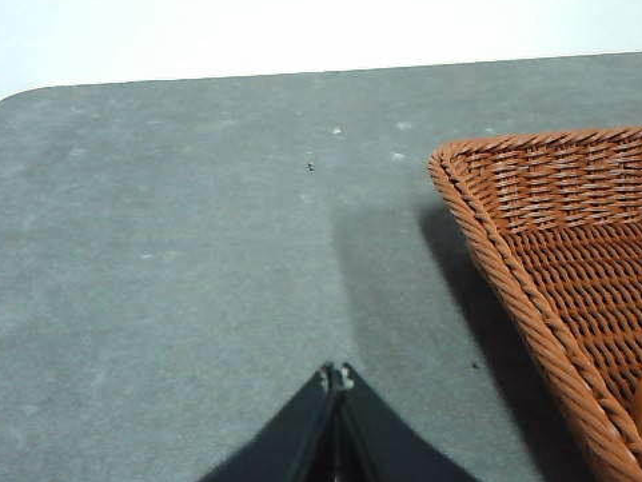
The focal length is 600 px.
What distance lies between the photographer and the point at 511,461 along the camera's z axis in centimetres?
24.6

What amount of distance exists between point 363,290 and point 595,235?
15.0 cm

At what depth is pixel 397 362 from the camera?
29.9cm

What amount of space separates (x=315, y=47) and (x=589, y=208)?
443mm

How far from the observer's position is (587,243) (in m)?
0.366

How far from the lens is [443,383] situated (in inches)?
11.26

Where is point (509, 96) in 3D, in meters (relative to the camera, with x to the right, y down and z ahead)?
(0.197, -0.151, 0.636)

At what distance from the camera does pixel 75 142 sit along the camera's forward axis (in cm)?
57.2

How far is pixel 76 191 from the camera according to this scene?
18.88 inches

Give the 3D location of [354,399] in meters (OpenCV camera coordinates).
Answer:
(0.006, 0.029, 0.110)

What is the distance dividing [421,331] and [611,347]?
3.61 inches

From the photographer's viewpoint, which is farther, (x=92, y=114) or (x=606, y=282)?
(x=92, y=114)

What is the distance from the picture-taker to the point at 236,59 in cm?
73.2

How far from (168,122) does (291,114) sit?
0.122m

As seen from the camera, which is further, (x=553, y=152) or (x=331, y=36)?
(x=331, y=36)

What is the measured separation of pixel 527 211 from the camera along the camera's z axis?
0.383 metres

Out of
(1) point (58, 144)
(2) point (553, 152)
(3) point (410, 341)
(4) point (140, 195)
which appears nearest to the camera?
(3) point (410, 341)

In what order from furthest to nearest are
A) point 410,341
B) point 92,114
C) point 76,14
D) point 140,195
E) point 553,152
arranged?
point 76,14
point 92,114
point 140,195
point 553,152
point 410,341

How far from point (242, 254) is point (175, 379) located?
115 mm

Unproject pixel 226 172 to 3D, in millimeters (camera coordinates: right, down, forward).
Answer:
(-77, -56, 500)

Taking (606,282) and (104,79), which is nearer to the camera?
(606,282)

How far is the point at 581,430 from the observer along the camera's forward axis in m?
0.191

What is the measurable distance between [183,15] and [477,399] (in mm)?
585
